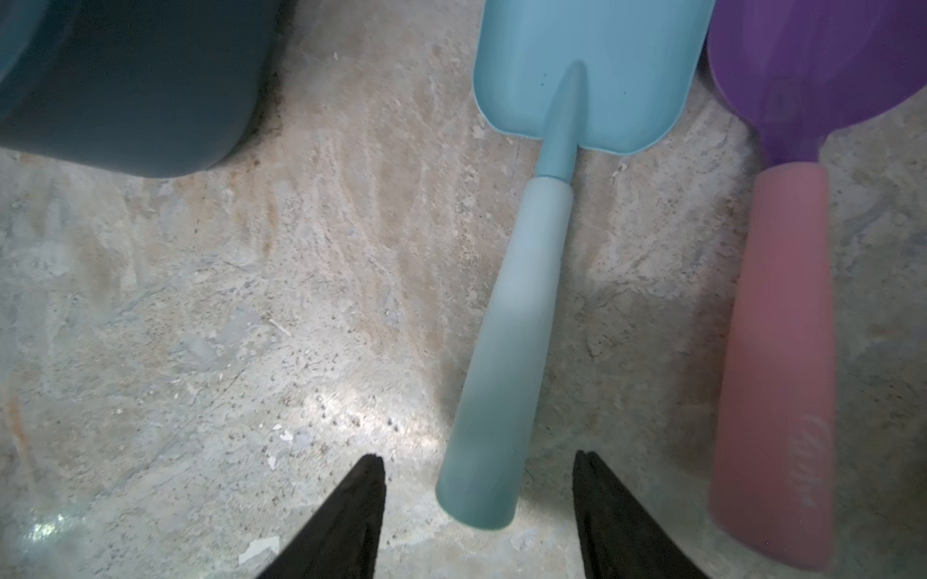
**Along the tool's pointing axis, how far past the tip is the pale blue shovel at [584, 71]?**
0.070 m forward.

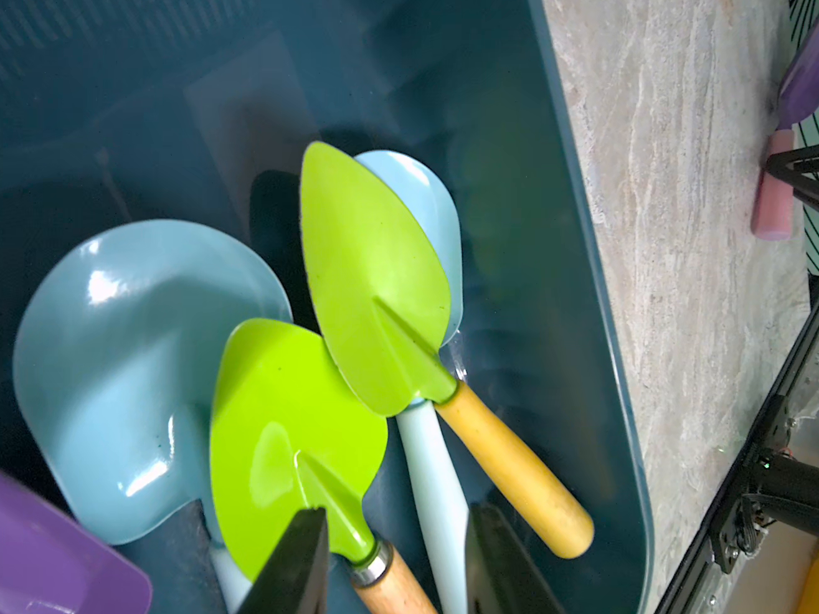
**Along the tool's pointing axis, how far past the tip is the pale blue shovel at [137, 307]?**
0.041 m forward.

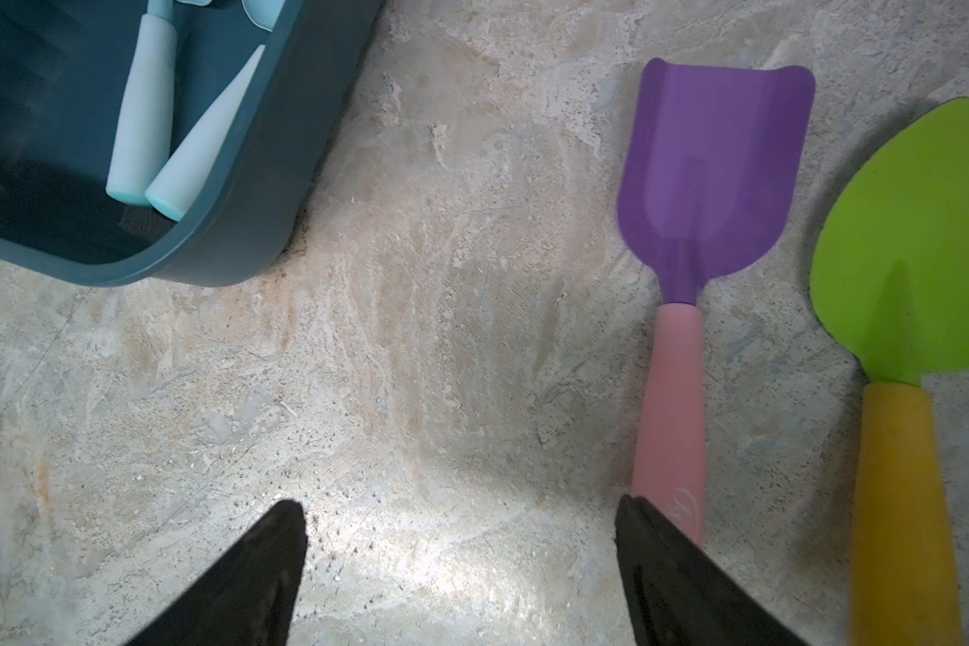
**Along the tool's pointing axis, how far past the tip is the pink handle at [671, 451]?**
0.040 m forward.

